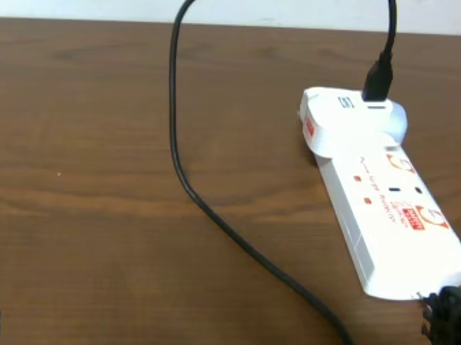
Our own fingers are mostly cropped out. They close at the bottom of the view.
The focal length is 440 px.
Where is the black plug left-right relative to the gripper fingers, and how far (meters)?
right: 0.122 m
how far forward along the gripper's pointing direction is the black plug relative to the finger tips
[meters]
0.234 m
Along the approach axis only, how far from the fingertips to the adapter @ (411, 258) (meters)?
0.126 m
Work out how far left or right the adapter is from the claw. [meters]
right: 0.114 m
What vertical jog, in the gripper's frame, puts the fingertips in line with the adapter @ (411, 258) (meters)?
down: 0.070 m
